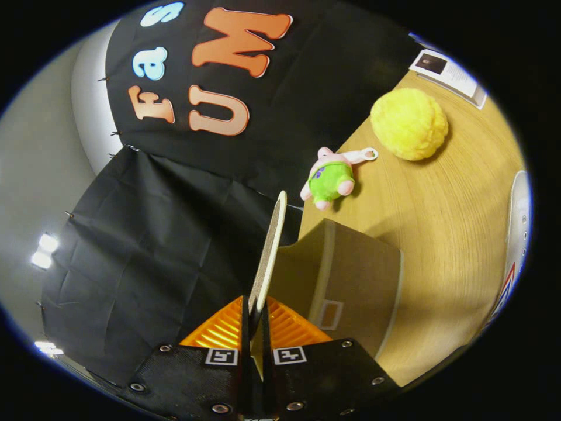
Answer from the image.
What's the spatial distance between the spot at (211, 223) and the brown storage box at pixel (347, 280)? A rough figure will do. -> 0.90 meters
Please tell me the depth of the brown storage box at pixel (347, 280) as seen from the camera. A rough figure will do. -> 0.19 meters
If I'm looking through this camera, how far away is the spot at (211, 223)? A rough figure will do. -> 0.97 meters
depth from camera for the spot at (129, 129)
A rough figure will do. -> 0.92 meters
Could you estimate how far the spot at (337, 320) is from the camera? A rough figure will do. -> 0.16 meters
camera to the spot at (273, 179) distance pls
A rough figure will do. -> 1.12 meters
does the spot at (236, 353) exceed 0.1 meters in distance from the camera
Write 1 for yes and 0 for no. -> 0
